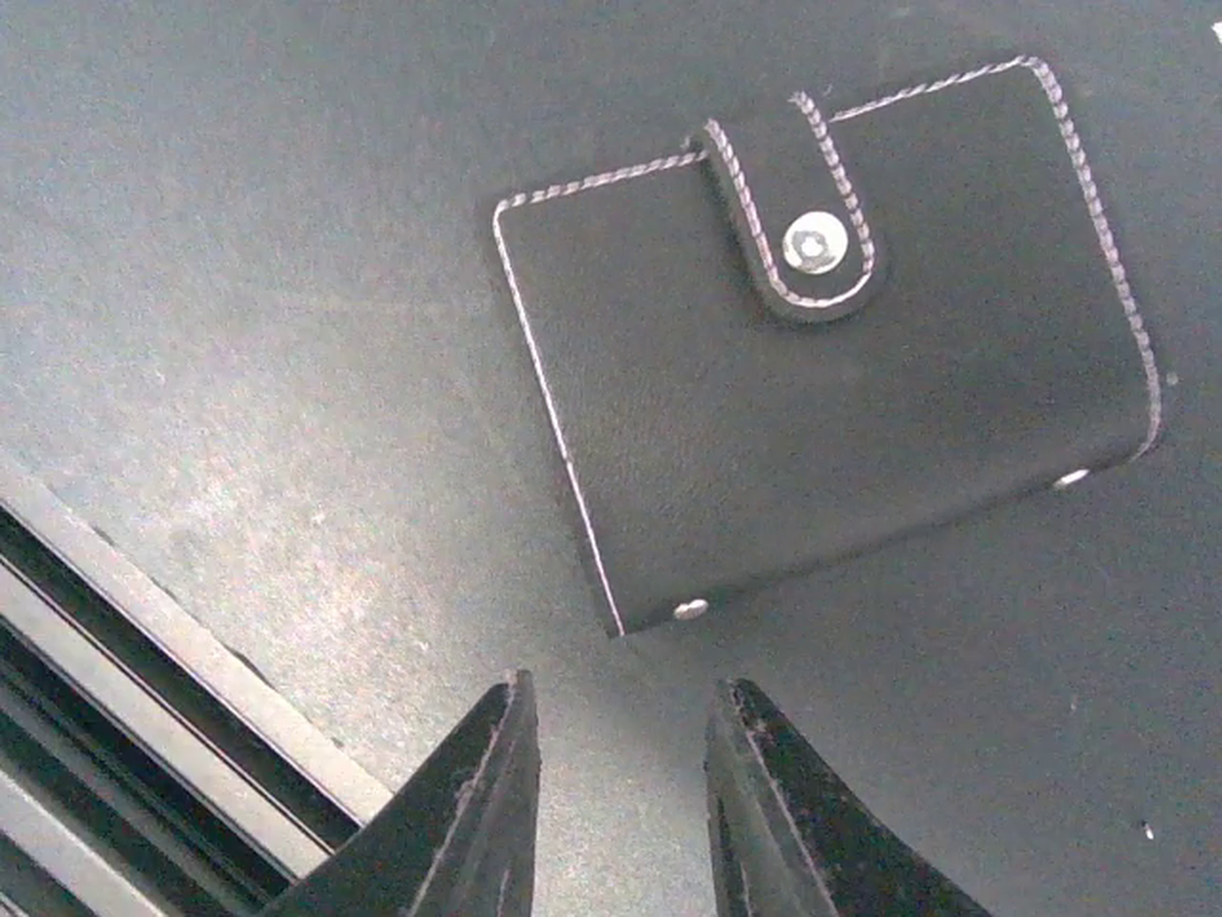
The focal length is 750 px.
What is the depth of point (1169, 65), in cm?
14.9
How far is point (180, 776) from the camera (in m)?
0.143
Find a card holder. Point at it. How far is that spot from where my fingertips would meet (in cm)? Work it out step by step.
Where the fingertips would meet: pixel (624, 721), depth ≈ 9.6 cm
Card holder: pixel (825, 333), depth ≈ 12.8 cm
Forward = object depth − fingertip depth = 12.8 − 9.6 = 3.2 cm
Right of the fingertips ≈ 3.5 cm
Down from the fingertips ≈ -5.5 cm
Distance = √(forward² + right² + down²) = √(3.2² + 3.5² + (-5.5)²) = 7.3 cm
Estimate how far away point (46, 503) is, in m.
0.142
